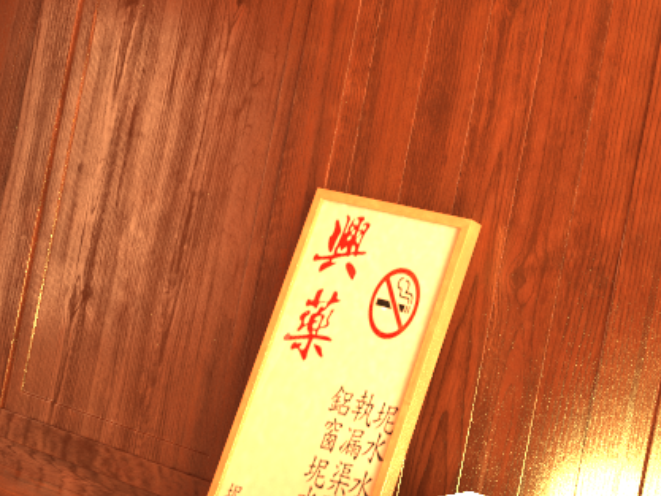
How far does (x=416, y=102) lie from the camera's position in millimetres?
2821

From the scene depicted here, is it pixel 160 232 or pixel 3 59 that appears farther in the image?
pixel 3 59

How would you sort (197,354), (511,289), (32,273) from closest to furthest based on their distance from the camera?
(511,289) < (197,354) < (32,273)

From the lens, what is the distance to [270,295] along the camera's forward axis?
3.00 meters

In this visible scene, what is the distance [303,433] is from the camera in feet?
9.04

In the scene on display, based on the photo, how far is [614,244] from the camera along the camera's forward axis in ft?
8.36

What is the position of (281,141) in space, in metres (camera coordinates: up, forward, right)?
(0.23, 3.01, -0.10)

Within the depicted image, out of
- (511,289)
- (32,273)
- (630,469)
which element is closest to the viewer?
(630,469)

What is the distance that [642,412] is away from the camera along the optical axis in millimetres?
2487

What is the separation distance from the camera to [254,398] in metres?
2.86

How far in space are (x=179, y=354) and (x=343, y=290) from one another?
514 millimetres

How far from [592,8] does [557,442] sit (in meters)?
0.82

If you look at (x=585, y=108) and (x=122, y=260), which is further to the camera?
(x=122, y=260)

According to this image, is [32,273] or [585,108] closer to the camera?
[585,108]

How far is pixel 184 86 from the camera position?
3.19 m

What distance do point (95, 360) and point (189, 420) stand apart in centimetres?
31

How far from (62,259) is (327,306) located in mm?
837

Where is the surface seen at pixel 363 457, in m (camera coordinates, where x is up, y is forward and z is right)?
(-0.39, 2.65, 0.06)

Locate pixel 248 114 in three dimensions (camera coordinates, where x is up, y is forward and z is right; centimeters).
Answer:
(29, 308, -18)

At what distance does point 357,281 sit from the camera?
2.79m

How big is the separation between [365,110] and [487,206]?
0.36m

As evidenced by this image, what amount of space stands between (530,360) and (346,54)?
759 mm

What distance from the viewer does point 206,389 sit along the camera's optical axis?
3.10m
